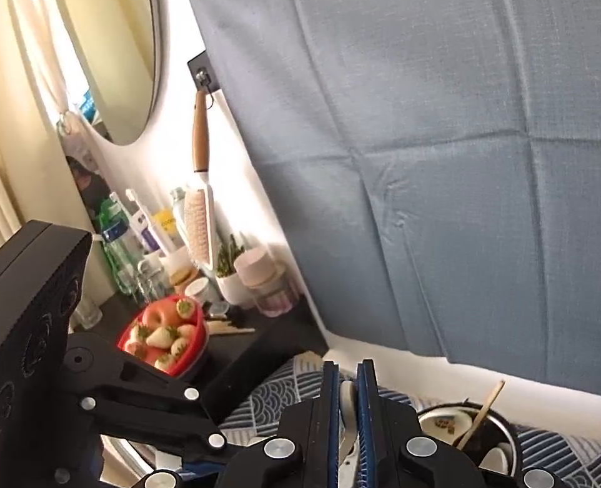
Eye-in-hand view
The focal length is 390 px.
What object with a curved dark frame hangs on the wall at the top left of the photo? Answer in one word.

Mirror

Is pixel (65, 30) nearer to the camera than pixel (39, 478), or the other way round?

pixel (39, 478)

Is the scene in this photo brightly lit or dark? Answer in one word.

Bright

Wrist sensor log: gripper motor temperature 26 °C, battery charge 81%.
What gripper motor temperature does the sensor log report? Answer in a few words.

26 °C

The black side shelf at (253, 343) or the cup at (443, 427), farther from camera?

the black side shelf

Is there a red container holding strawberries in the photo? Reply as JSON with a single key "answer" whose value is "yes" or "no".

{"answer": "yes"}

